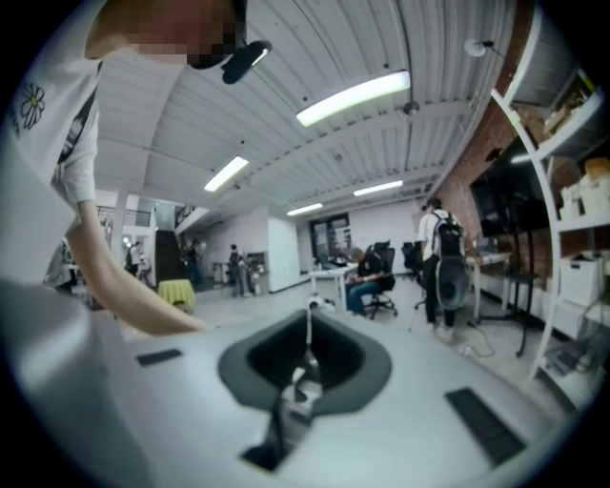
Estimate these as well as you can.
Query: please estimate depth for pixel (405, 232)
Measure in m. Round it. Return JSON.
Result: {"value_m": 4.2}
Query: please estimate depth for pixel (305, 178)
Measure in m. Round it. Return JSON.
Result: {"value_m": 3.3}
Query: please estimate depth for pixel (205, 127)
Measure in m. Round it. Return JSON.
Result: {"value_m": 1.4}
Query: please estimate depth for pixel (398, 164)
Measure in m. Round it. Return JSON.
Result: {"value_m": 2.8}
